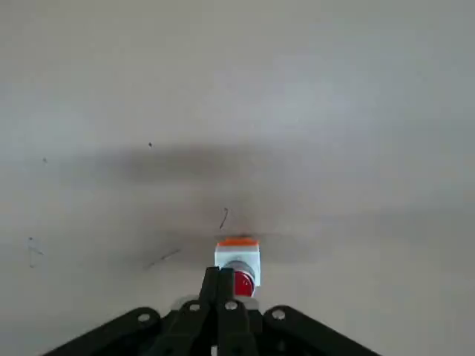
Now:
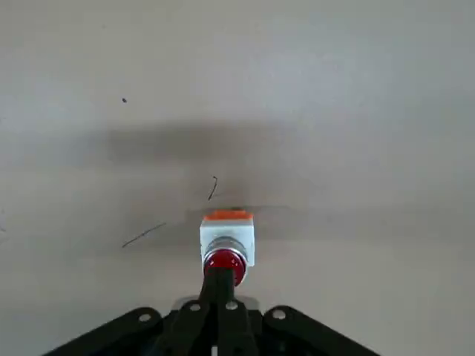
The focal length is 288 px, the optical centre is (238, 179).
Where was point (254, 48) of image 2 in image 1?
[260, 100]
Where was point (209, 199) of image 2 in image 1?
[221, 227]
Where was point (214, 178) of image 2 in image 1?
[226, 209]
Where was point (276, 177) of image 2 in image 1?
[279, 207]
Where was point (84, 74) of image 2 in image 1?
[117, 121]
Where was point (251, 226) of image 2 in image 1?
[257, 250]
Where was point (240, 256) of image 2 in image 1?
[249, 276]
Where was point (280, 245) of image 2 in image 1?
[284, 267]
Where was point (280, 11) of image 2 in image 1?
[281, 70]
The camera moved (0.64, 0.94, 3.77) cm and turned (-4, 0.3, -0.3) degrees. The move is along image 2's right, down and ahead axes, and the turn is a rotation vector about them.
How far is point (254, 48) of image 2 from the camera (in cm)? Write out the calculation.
Same point in image 1: (260, 100)
Lens distortion: small
With the camera's turn undone = (260, 100) rotated by (4, -0.3, 0.3) degrees = (259, 78)
Parallax in y = 78 - 48 = 30 px
Pixels from centre = 78 - 179 = -101 px
Depth = (focal length * move down - pixels from centre * move ahead) / parallax = (288 * 0.94 - (-101) * 3.77) / 30 = (270.72 - (-380.77)) / 30 = 651.49 / 30 = 21.7 cm
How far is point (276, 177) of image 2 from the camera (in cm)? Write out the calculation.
Same point in image 1: (279, 207)
Lens distortion: small
With the camera's turn undone = (279, 207) rotated by (4, -0.3, 0.3) degrees = (277, 187)
Parallax in y = 187 - 177 = 10 px
Pixels from centre = 187 - 179 = 8 px
Depth = (focal length * move down - pixels from centre * move ahead) / parallax = (288 * 0.94 - 8 * 3.77) / 10 = (270.72 - 30.16) / 10 = 240.56 / 10 = 24.1 cm
